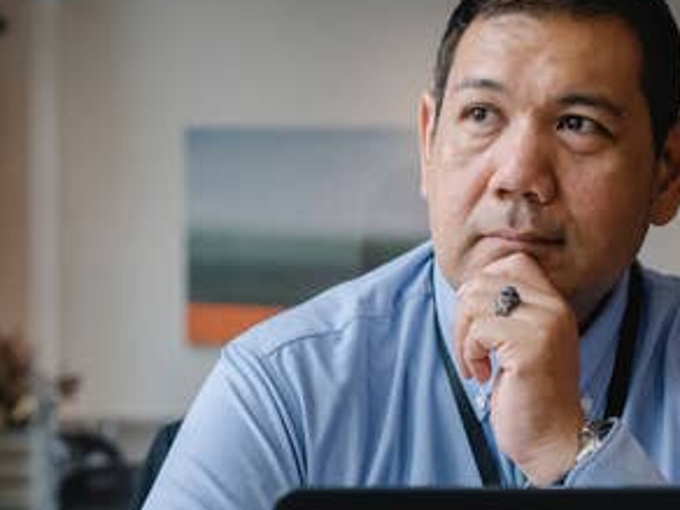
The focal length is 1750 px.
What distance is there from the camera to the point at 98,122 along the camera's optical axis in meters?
3.28

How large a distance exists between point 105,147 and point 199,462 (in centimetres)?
191

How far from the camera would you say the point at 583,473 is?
52.7 inches

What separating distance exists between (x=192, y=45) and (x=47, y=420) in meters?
1.08

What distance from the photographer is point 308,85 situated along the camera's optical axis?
3.37 metres

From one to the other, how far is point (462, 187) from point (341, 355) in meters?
0.18

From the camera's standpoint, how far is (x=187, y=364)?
340 centimetres

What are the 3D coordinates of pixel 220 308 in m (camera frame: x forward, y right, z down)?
(3.59, -0.25, 0.11)

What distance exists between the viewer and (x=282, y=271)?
3.21m

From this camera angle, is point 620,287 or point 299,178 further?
point 299,178

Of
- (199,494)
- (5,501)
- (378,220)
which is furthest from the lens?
(5,501)

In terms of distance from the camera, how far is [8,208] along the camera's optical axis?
3.34m

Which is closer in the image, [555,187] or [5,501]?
[555,187]

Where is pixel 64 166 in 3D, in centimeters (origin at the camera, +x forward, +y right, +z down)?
(328, -52, -17)

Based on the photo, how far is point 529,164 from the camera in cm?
145

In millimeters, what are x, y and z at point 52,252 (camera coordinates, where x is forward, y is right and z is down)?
(3146, -521, -4)

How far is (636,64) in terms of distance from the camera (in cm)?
151

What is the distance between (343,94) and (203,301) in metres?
0.58

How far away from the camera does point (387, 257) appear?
286 cm

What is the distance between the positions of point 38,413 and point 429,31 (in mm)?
1567

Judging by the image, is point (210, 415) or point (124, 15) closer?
point (210, 415)

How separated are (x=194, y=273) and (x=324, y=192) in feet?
1.58

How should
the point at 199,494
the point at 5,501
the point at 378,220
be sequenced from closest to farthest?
the point at 199,494
the point at 378,220
the point at 5,501
